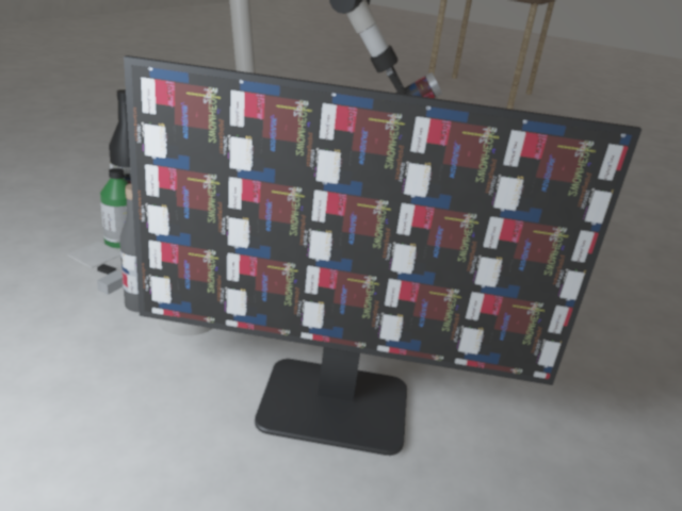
**Could you estimate how far the block @ (110, 282) is from the camera (centimeters)? A rough figure will do.**
around 115 cm

**Report the depth value at the monitor @ (363, 232). Report lengths in centimeters. A rough figure will do.**
around 81 cm

**How far would I have to move to get from the point at (109, 272) to the point at (135, 77) in a straight line (centimeters)? A rough figure will do.**
around 56 cm

**What depth does the camera see the bottle @ (113, 207) at (centimeters)? A rough figure will do.**
around 126 cm

**Quick check: how far is the monitor @ (363, 232) from the bottle @ (113, 207) (centimeters)? A rough figure will do.**
around 67 cm

